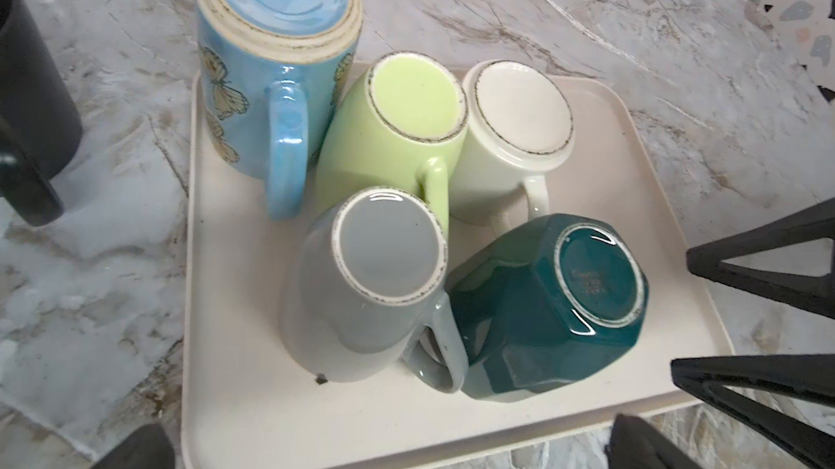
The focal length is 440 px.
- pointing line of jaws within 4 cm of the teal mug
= no
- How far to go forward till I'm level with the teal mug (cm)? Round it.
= 9
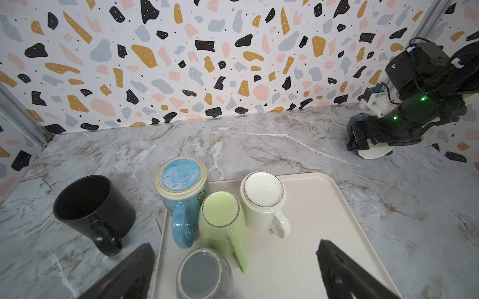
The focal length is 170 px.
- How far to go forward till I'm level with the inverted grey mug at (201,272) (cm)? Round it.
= 6
